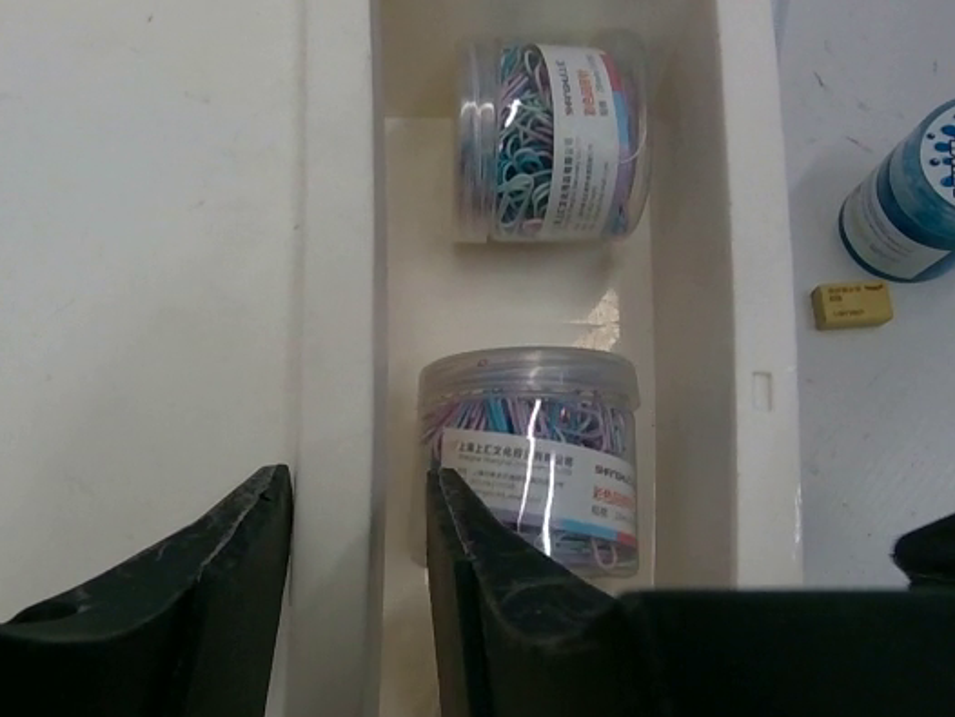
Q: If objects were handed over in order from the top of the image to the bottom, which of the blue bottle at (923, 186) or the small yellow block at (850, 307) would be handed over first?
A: The blue bottle
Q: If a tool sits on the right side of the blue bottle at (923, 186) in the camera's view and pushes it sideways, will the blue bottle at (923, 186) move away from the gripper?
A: No
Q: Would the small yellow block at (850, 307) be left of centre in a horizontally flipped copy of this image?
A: Yes
